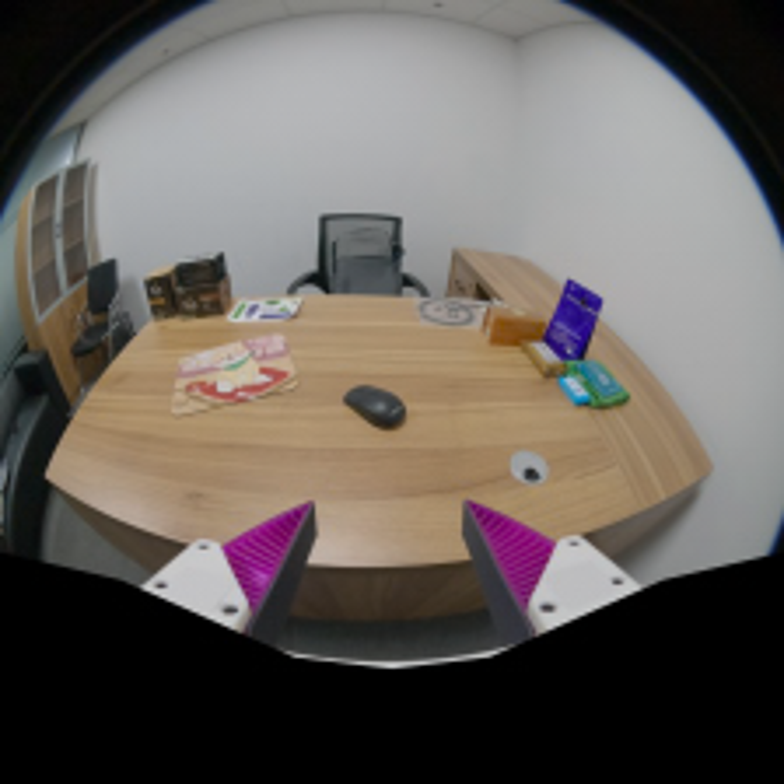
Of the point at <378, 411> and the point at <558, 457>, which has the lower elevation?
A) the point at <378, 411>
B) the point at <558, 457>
B
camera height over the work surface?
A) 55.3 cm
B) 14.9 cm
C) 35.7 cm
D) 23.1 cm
C
